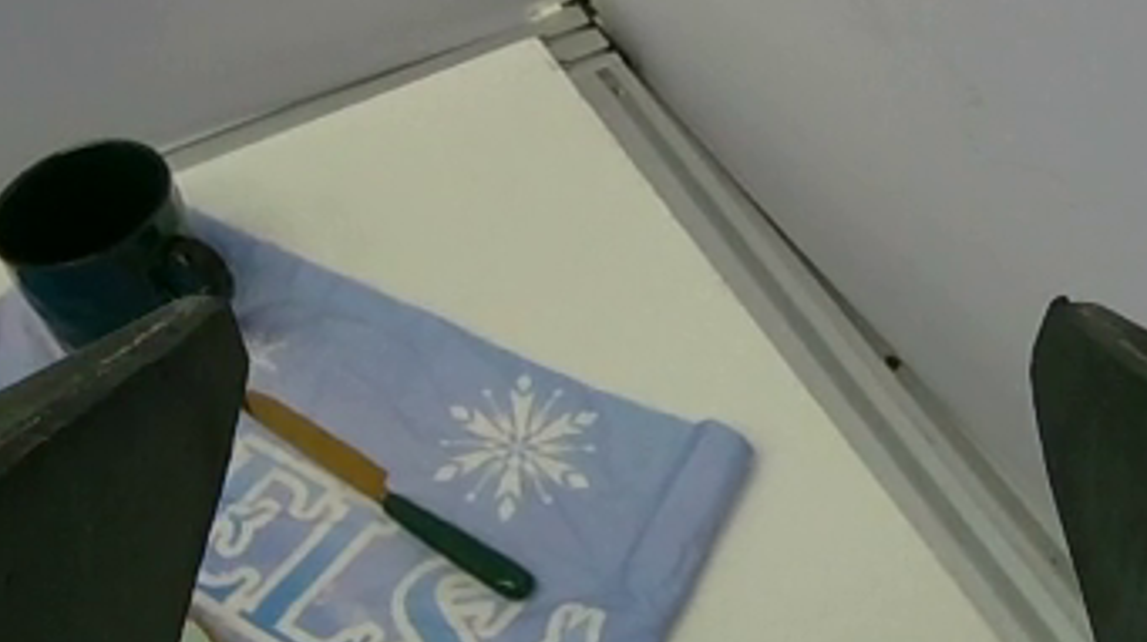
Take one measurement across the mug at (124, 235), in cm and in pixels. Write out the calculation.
Real size ≈ 8.3 cm
Endpoints: (23, 294), (180, 203)
Size in the image = √((180 - 23)² + (294 - 203)²) = 181 px
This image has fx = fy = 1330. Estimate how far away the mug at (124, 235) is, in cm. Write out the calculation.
Distance = focal length · real size / size in the image = 1330 · 8.3 / 181 = 61.0 cm
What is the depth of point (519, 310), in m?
0.66
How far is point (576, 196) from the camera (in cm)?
72.0
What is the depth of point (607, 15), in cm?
87.1
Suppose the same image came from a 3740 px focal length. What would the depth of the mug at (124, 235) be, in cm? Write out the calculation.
Distance = focal length · real size / size in the image = 3740 · 8.3 / 181 = 171.5 cm
